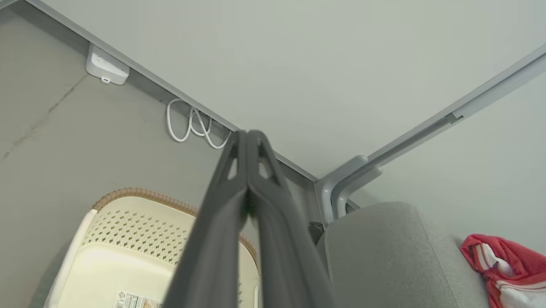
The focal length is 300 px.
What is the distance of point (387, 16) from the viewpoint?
607 millimetres

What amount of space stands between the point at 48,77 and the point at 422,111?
0.879 metres

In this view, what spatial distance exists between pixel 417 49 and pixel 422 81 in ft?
0.295

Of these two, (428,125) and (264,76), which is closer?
(264,76)

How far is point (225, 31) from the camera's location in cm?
62.0

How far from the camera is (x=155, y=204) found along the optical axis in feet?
1.457

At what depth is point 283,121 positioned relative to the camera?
2.651 feet

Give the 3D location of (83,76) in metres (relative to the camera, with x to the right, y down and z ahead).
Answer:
(-0.431, -0.173, 0.637)

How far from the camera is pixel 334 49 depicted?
25.89 inches

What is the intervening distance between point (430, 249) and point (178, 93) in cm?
63.8

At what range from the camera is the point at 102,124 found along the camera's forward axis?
0.613 m

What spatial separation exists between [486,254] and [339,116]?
416mm

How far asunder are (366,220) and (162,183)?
45.9 cm

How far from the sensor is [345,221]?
29.56 inches

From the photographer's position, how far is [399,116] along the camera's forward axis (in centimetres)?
80.1

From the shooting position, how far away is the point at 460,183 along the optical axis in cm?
99.2

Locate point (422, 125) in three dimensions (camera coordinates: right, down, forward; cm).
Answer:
(40.1, -7.8, 82.7)

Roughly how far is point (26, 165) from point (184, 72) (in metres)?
0.366

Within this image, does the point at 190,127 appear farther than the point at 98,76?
Yes

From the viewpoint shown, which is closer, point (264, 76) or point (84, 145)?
point (84, 145)

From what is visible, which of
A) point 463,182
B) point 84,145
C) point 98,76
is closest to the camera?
point 84,145

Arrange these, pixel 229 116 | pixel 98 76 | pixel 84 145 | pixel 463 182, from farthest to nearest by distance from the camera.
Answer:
pixel 463 182
pixel 229 116
pixel 98 76
pixel 84 145

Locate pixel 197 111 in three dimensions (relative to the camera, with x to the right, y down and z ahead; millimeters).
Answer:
(-214, -119, 834)
